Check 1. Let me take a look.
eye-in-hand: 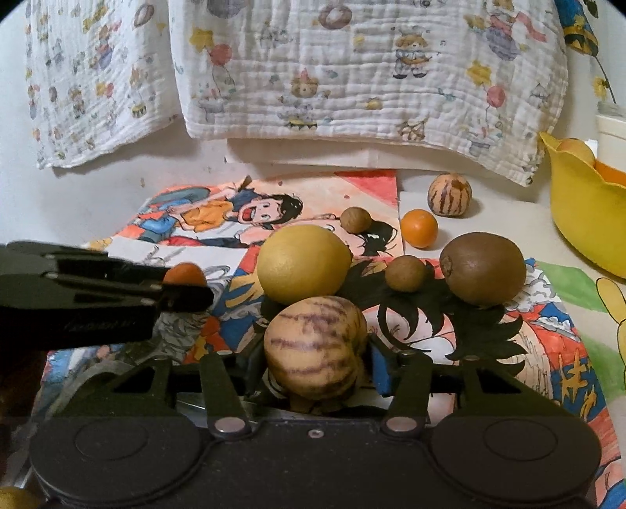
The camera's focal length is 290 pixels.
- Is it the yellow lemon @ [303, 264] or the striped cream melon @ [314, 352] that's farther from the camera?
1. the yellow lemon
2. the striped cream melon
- 1. the yellow lemon
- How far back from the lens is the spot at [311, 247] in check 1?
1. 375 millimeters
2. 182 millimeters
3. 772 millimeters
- 2. 182 millimeters
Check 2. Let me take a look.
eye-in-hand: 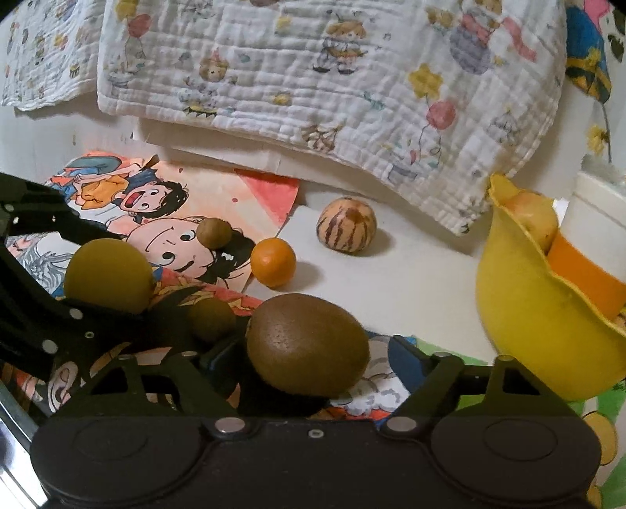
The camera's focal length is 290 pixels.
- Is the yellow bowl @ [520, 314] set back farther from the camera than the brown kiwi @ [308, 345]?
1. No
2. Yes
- 2. Yes
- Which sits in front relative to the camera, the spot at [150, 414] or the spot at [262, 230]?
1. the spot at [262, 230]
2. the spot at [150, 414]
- 2. the spot at [150, 414]
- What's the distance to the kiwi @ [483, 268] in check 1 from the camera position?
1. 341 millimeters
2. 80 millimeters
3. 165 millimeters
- 3. 165 millimeters
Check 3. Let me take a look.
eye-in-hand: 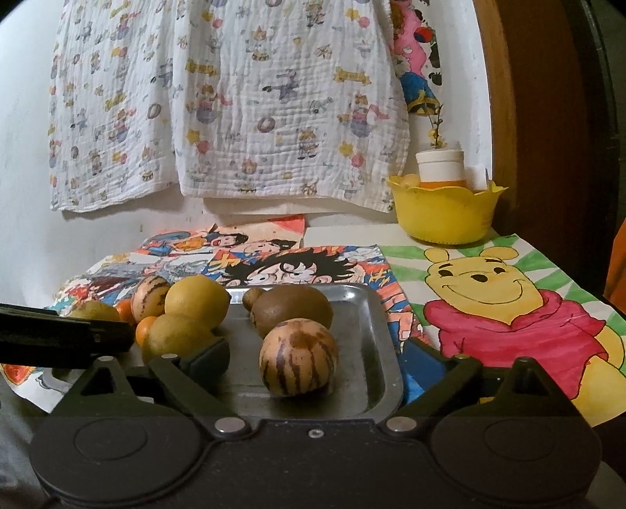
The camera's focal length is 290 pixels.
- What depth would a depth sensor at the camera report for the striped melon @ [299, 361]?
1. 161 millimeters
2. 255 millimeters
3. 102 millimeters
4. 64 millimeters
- 1. 161 millimeters
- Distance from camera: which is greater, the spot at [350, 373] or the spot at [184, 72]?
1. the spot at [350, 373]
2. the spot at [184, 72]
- 2. the spot at [184, 72]
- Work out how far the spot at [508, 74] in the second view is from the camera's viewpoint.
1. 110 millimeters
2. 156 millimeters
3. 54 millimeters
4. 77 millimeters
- 2. 156 millimeters
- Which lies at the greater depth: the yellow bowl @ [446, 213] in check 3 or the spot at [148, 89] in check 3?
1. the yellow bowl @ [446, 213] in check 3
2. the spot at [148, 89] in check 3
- 2. the spot at [148, 89] in check 3
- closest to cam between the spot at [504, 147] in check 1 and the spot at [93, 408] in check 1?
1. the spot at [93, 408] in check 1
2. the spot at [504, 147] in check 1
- 1. the spot at [93, 408] in check 1
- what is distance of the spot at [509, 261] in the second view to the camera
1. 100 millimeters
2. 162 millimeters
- 2. 162 millimeters
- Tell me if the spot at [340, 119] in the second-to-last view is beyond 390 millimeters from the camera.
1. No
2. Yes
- 1. No
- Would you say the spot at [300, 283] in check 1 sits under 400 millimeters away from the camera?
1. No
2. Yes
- 2. Yes
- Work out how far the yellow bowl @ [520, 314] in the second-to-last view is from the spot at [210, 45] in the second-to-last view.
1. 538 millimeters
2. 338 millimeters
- 2. 338 millimeters
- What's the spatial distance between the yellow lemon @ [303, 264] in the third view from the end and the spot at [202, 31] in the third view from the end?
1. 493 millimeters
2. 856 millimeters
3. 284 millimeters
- 3. 284 millimeters
